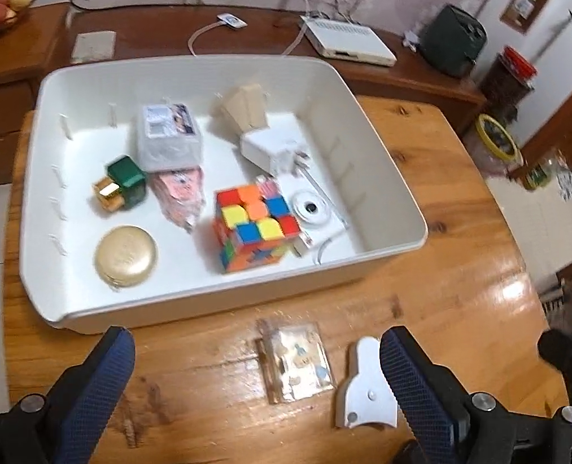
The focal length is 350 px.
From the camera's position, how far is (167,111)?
1.028ft

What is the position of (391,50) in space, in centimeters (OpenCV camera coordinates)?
(44.3, -73.7, 123.6)

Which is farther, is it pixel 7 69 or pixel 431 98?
pixel 431 98

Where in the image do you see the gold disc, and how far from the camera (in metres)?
(124, 259), 0.256 metres

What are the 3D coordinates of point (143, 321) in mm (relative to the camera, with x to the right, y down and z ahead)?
(-100, 64, 227)

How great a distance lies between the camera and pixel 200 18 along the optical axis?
98.5 centimetres

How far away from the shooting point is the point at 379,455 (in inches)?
9.96

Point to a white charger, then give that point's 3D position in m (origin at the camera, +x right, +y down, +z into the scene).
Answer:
(273, 147), at (-0.012, -0.080, 0.324)

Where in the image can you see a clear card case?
(297, 361)

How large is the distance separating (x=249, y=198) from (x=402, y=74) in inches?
44.78

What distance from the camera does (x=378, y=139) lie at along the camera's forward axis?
31.2 centimetres

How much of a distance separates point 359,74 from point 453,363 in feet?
3.271

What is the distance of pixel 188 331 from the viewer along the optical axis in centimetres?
26.1

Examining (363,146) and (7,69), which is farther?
(7,69)

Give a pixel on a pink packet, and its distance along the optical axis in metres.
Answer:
(179, 193), 0.299 metres

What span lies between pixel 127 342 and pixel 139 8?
1.269 m

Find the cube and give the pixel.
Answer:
(253, 227)

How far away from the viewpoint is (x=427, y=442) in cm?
7.3

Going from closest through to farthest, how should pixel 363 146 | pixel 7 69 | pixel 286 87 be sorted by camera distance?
pixel 363 146 → pixel 286 87 → pixel 7 69

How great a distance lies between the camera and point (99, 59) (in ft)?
2.530

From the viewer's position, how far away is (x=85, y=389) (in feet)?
0.229

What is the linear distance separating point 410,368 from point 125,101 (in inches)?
13.56

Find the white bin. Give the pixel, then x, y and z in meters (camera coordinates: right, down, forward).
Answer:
[394,221], at (0.100, -0.010, 0.308)
